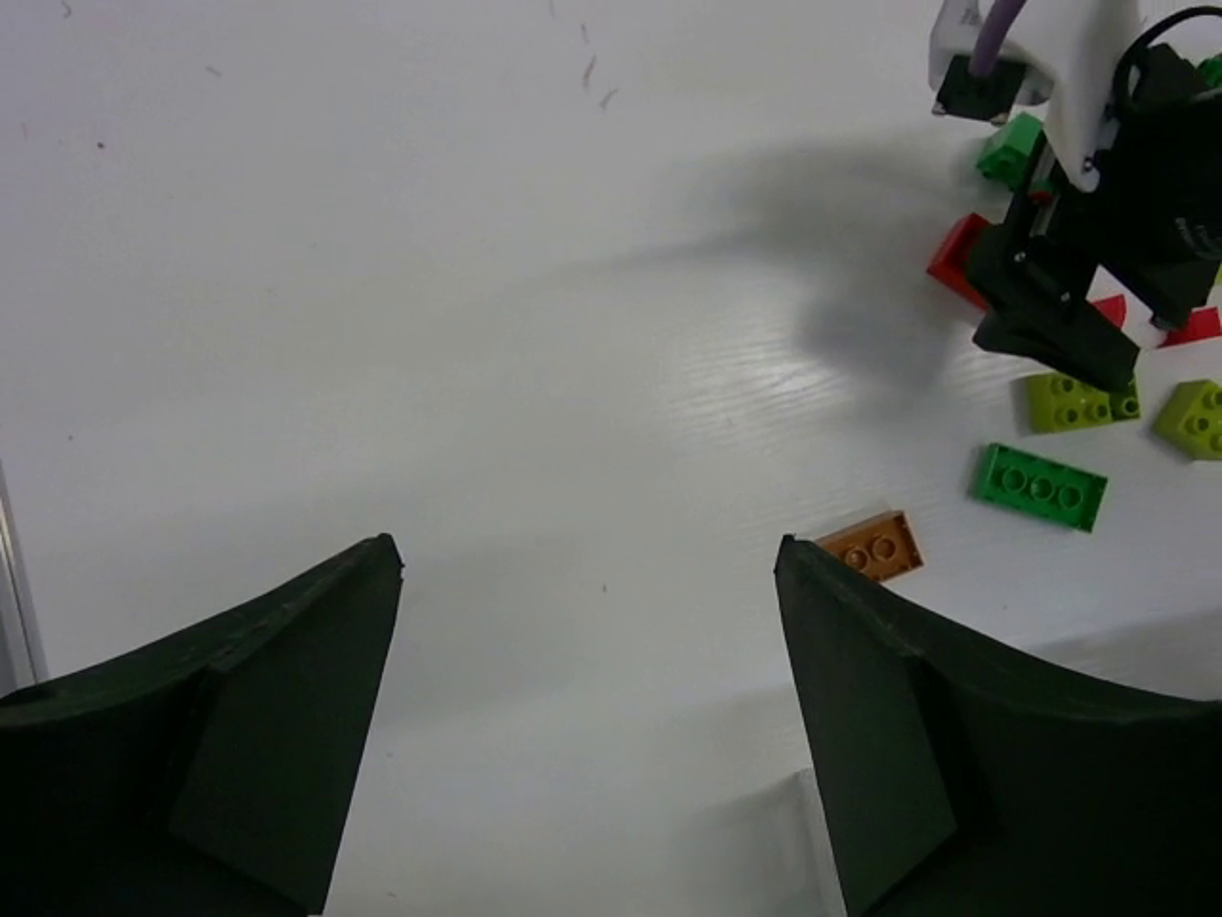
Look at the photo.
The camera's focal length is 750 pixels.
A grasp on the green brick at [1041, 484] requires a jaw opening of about 3.2 centimetres.
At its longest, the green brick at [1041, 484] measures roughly 6.8 centimetres.
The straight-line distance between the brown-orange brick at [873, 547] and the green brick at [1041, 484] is 9.8 centimetres.
